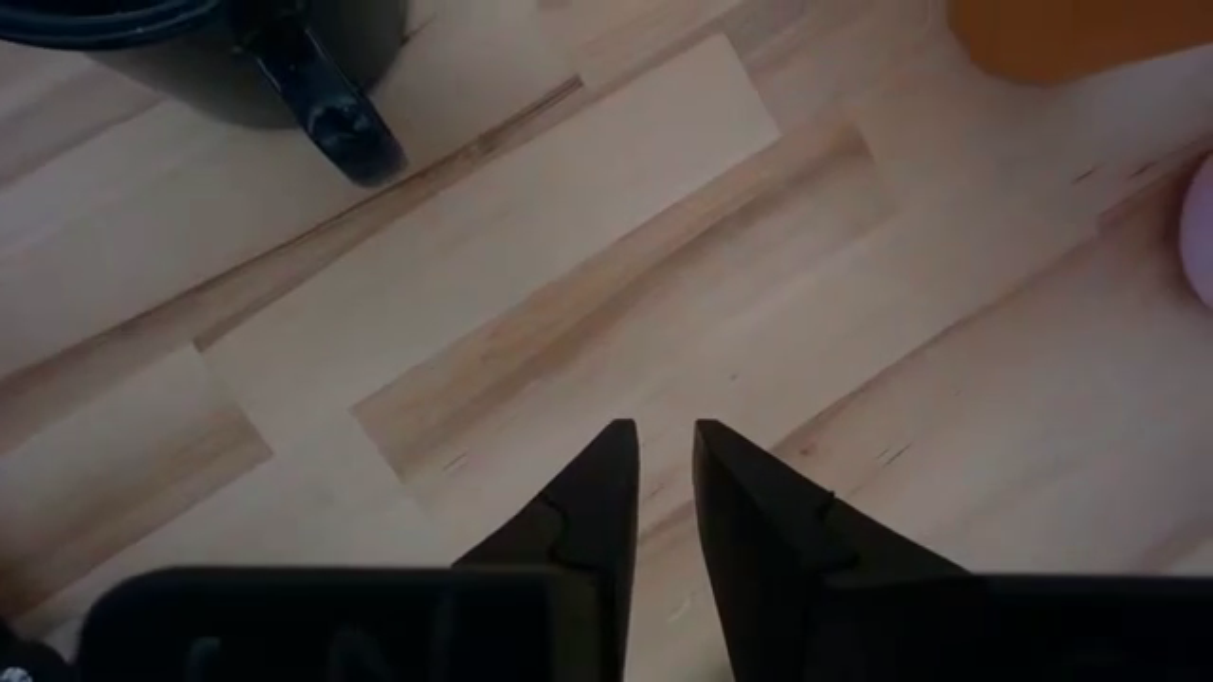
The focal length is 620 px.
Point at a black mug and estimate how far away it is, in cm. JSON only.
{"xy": [271, 63], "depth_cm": 13.3}
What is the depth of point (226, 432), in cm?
20.2
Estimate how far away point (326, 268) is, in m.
0.202
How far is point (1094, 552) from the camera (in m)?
0.247
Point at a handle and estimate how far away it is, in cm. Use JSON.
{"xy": [334, 112], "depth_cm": 14.1}
